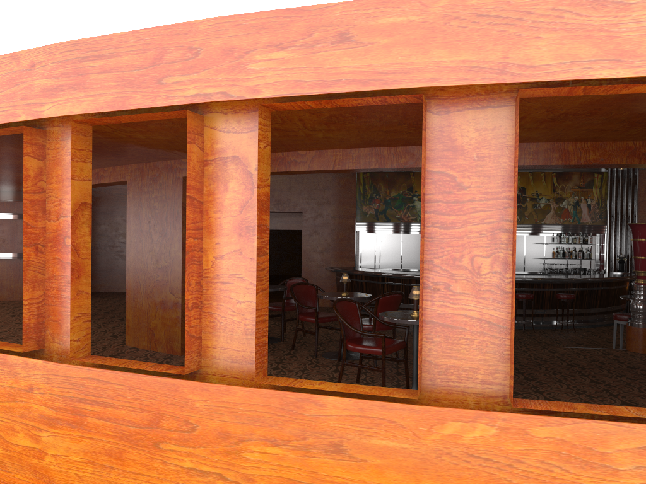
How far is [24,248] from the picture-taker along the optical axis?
11.6ft

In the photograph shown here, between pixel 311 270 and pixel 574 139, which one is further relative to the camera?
pixel 311 270

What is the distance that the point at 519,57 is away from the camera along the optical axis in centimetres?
246

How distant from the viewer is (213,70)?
114 inches

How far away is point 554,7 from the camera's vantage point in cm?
242

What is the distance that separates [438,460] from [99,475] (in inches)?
76.8

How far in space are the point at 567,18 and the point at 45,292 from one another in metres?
3.40

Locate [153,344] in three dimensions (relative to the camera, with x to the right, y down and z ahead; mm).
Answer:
(-2018, 1129, 6665)

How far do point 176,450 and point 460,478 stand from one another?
4.87 ft

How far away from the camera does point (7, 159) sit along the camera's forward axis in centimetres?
663

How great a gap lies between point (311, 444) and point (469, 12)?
216cm

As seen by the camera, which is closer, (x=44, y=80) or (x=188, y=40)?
(x=188, y=40)

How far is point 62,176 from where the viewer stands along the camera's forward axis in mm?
3609

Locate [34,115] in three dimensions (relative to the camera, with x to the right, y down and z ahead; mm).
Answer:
(-1755, -820, 3401)

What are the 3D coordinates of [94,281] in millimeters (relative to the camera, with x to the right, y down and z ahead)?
(-5553, 769, 13584)

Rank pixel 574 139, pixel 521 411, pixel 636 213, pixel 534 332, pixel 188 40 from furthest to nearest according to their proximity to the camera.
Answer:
pixel 636 213
pixel 534 332
pixel 574 139
pixel 188 40
pixel 521 411

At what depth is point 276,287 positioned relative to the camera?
24.0 ft

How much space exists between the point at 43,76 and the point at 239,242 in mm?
1593

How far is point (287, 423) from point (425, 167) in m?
1.45

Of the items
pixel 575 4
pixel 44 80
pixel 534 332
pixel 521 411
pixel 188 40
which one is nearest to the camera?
pixel 575 4

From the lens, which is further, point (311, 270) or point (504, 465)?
point (311, 270)

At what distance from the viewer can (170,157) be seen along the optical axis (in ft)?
20.4

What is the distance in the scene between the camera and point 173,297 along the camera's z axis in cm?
647
